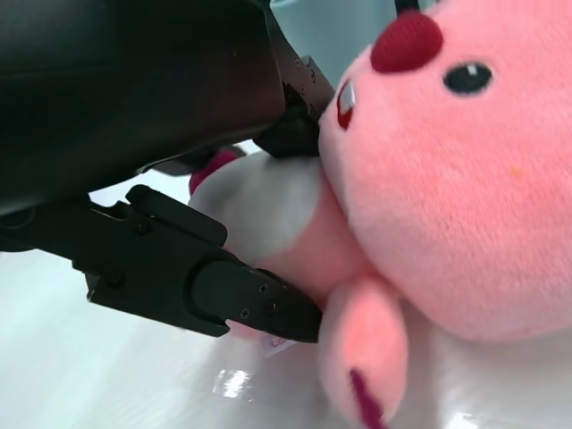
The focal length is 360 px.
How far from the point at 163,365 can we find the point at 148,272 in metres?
0.110

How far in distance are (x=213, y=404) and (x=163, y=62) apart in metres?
0.137

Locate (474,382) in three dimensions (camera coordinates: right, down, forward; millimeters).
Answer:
(61, 56, 117)

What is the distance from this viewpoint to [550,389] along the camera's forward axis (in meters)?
0.108

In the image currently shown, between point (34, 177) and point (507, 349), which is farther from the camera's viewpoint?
point (507, 349)

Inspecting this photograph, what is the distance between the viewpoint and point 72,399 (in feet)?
0.603

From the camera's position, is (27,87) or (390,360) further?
(390,360)

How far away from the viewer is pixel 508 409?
0.108 m

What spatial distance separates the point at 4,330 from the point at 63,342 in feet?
0.262

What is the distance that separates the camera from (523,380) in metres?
0.112

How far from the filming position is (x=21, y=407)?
195 mm

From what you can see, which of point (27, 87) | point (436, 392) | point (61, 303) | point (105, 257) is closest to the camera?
point (27, 87)

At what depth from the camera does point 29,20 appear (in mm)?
51

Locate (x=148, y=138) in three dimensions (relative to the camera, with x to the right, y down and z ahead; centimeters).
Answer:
(-2.8, -1.5, 6.8)

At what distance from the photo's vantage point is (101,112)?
0.201 ft

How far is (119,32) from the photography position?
0.060 metres

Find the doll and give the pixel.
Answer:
(447,179)
